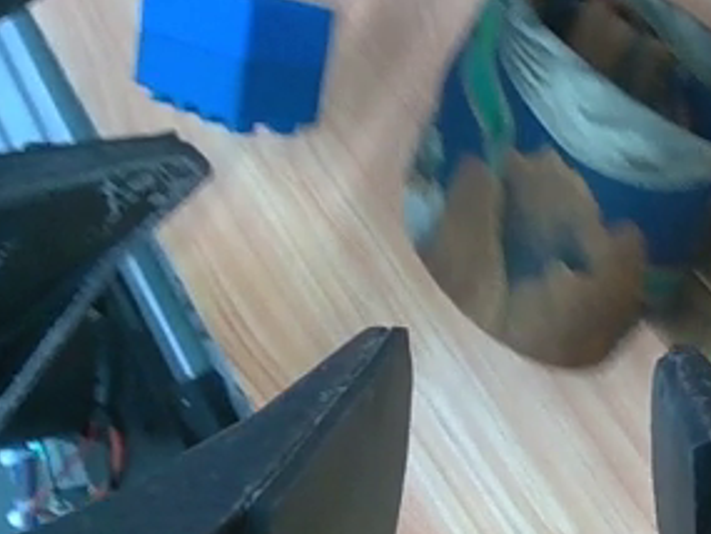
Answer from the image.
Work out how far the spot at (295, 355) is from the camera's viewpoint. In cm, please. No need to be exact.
Around 38 cm.
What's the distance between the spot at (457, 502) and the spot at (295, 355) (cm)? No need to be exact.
Around 9 cm.
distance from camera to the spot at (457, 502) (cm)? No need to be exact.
Around 32 cm.
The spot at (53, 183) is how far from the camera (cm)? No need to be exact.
Around 21 cm.
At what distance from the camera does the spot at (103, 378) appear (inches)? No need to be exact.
Around 18 in.
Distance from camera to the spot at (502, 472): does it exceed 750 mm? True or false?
False.
